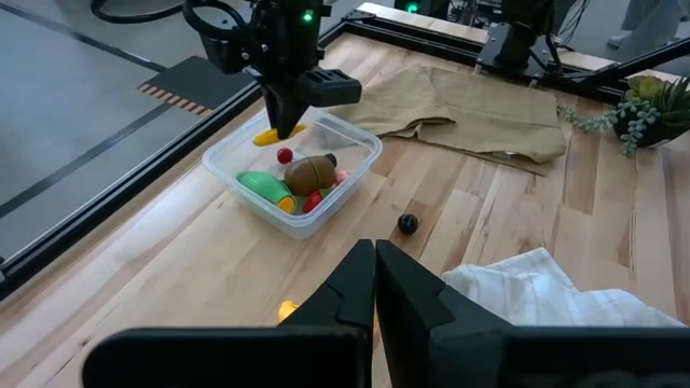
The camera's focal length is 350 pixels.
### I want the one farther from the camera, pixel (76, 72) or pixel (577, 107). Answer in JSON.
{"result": "pixel (76, 72)"}

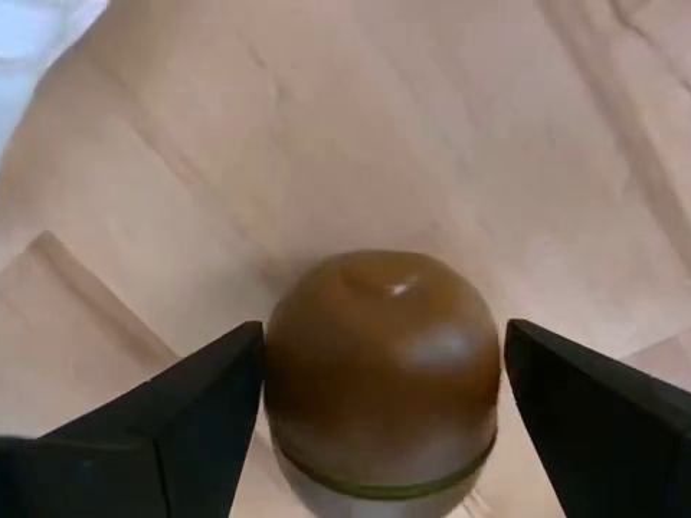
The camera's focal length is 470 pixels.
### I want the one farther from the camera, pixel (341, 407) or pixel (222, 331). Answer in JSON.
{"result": "pixel (222, 331)"}

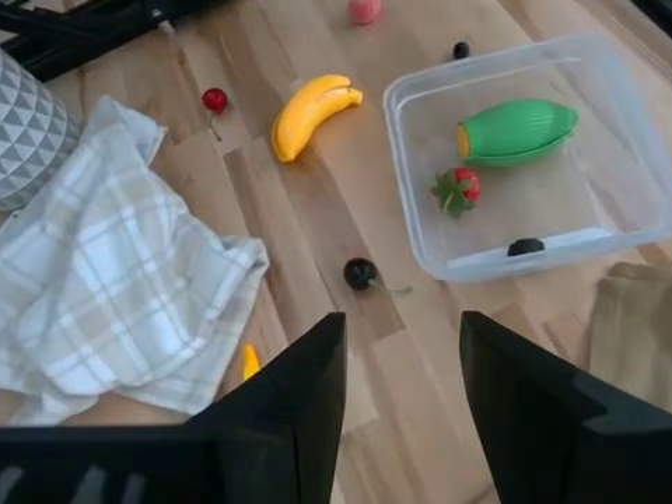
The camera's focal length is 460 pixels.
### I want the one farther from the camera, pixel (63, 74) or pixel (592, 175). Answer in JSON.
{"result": "pixel (63, 74)"}

